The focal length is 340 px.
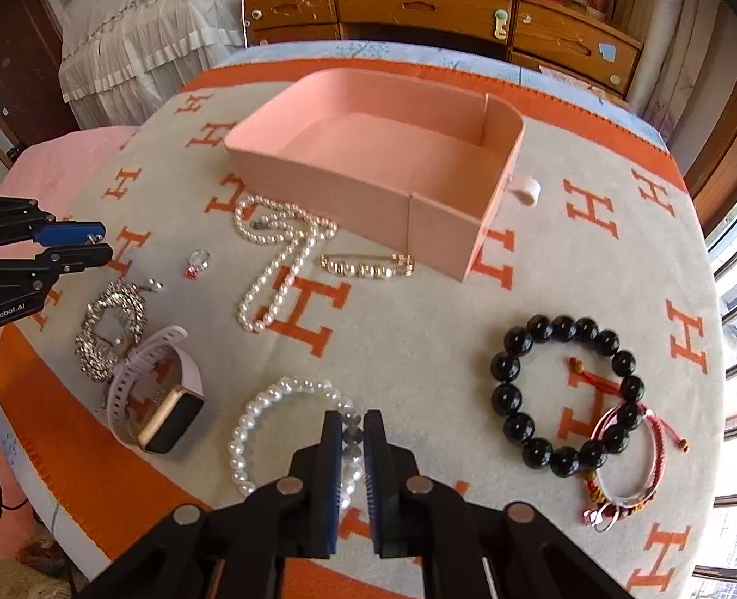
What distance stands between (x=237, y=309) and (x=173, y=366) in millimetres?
52

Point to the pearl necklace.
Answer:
(285,252)

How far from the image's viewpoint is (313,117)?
10.11 inches

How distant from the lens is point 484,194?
20.9 centimetres

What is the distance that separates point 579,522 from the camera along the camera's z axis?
11.4cm

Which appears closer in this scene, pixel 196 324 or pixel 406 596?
pixel 406 596

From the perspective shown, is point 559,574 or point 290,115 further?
point 290,115

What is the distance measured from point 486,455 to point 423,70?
378mm

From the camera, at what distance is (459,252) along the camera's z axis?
0.528 ft

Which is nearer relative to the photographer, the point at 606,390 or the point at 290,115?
the point at 606,390

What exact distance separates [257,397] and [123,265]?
16.8 centimetres

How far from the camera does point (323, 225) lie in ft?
0.67

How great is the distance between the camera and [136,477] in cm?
13.7

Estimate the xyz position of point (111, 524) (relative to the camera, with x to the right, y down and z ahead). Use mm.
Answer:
(-157, 133, 121)

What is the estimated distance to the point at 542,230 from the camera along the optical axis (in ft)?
0.64

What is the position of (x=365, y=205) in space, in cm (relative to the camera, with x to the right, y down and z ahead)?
(-0.1, -5.0, 17.3)

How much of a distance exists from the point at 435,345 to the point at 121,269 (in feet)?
0.78

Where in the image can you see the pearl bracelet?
(258, 407)

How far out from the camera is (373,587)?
110 mm
